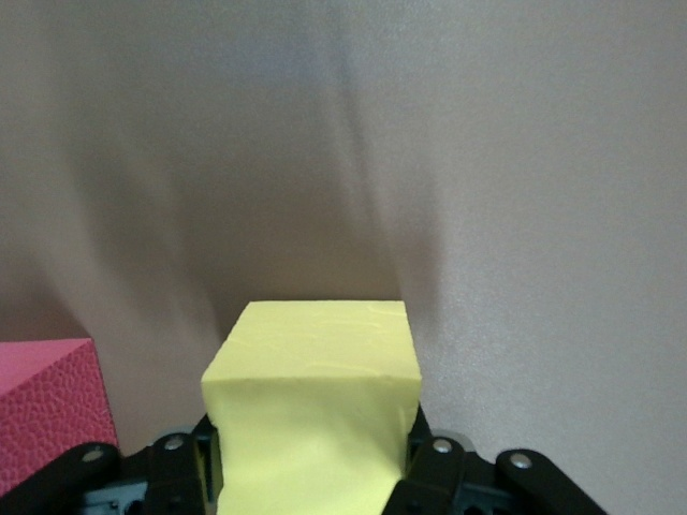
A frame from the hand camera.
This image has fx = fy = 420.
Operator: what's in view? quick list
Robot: yellow block, pink textured block, black gripper fingers, grey surface
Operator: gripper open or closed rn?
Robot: closed around a block
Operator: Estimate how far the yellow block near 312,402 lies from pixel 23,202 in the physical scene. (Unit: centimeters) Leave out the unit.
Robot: 15.5
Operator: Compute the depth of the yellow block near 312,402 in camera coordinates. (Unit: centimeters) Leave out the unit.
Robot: 11.5
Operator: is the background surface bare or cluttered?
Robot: It's bare, with just some soft shadows on it.
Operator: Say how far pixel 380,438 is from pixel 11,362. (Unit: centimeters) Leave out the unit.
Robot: 15.4
